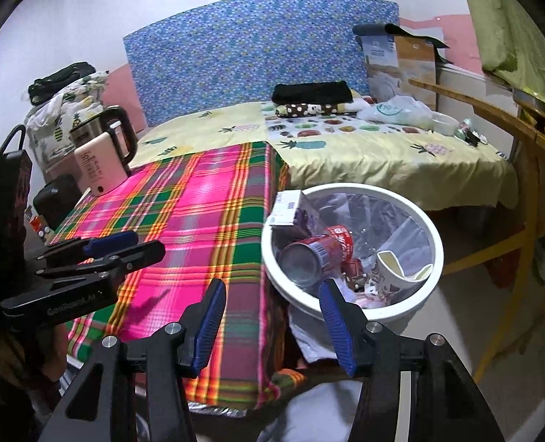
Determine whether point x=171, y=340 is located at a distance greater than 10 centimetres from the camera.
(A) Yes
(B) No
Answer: (B) No
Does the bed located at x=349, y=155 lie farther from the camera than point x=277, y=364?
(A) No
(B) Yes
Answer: (B) Yes
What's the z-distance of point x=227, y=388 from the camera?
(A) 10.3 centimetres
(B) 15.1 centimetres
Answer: (B) 15.1 centimetres
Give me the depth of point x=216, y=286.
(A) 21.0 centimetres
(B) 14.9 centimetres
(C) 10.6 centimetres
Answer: (C) 10.6 centimetres
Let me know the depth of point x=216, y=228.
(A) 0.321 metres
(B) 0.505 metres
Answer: (A) 0.321 metres
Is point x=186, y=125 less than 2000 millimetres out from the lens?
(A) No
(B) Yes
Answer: (B) Yes
